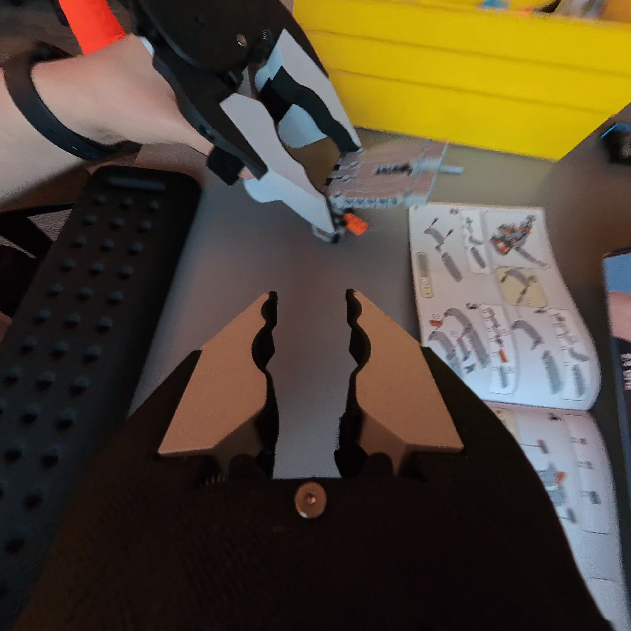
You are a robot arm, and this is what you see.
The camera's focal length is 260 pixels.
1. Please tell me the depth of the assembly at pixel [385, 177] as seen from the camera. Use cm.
about 17.8 centimeters
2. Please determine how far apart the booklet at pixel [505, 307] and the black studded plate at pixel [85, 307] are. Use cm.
about 32.1 centimeters
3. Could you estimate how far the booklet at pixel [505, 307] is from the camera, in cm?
about 20.8 centimeters
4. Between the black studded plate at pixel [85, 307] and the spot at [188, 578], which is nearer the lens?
the spot at [188, 578]
